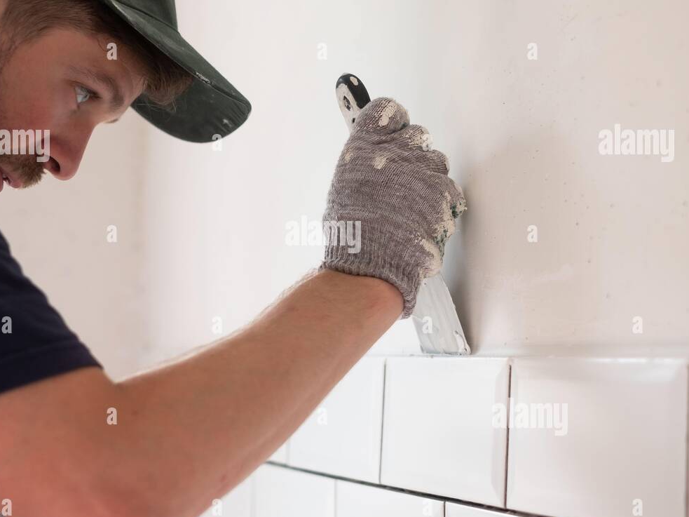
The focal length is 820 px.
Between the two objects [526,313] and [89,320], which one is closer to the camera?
[526,313]

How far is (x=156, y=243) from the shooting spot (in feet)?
4.90

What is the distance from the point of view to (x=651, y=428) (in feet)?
2.04

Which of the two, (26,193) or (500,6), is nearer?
(500,6)

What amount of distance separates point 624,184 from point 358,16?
452 mm

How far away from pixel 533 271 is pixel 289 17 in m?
0.58

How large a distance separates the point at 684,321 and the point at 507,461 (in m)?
0.21

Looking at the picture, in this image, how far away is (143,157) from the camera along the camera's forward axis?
1575 mm

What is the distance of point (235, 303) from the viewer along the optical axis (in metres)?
1.22

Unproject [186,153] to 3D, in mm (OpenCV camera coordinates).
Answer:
(-274, -181, 1416)

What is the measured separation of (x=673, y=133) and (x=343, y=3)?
0.51 m

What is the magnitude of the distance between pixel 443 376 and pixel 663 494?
25cm

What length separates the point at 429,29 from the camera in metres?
0.89

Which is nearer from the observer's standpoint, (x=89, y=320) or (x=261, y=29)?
(x=261, y=29)

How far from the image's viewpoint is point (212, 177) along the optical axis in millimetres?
1328

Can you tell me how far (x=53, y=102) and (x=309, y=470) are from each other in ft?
1.82

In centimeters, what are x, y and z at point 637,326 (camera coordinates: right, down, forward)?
(23, 5, 65)

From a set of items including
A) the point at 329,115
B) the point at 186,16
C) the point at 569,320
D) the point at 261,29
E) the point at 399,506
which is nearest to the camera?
the point at 569,320

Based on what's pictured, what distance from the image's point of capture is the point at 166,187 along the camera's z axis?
1.47 m

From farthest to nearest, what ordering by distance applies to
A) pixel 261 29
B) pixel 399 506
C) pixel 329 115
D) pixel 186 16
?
pixel 186 16, pixel 261 29, pixel 329 115, pixel 399 506

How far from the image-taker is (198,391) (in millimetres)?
516

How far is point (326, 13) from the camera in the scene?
1.05 m

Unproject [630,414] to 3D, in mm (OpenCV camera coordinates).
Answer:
(221, 120, 638)
